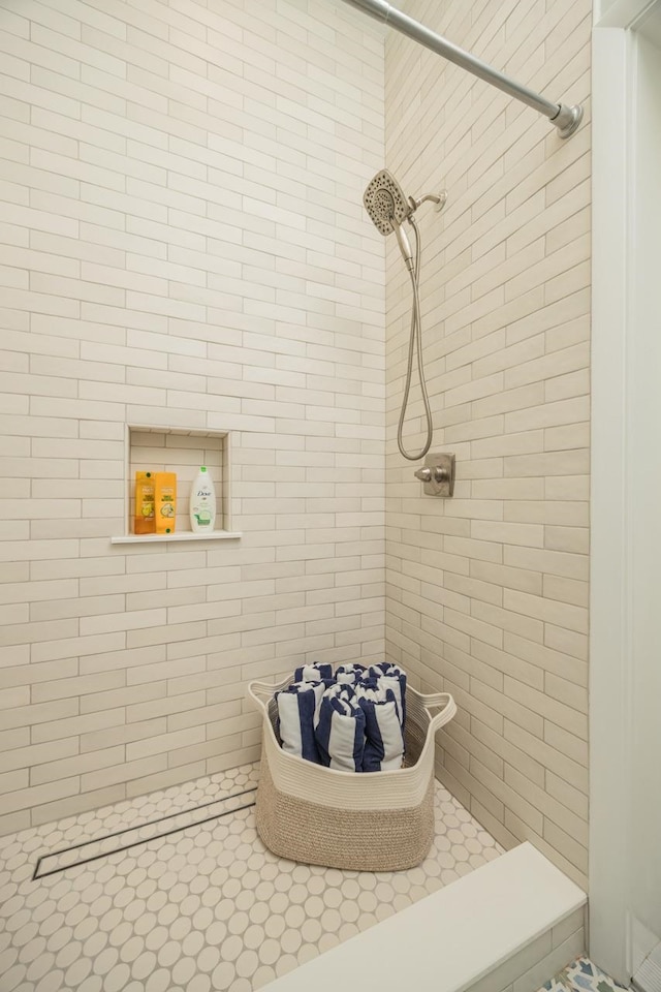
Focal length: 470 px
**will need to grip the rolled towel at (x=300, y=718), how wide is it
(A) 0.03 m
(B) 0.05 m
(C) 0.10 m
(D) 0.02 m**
(C) 0.10 m

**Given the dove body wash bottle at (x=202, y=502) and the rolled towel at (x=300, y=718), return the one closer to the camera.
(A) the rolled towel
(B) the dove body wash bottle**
(A) the rolled towel

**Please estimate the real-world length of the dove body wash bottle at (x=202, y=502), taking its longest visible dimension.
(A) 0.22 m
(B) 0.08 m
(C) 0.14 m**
(A) 0.22 m

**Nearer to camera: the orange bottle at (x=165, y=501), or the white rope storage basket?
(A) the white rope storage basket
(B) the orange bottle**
(A) the white rope storage basket

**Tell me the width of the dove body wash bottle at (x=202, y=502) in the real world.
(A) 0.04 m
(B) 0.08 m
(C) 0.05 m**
(B) 0.08 m

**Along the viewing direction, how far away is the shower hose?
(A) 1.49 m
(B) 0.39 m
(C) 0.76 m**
(A) 1.49 m

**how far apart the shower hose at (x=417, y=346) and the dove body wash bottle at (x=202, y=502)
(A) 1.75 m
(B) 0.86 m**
(B) 0.86 m

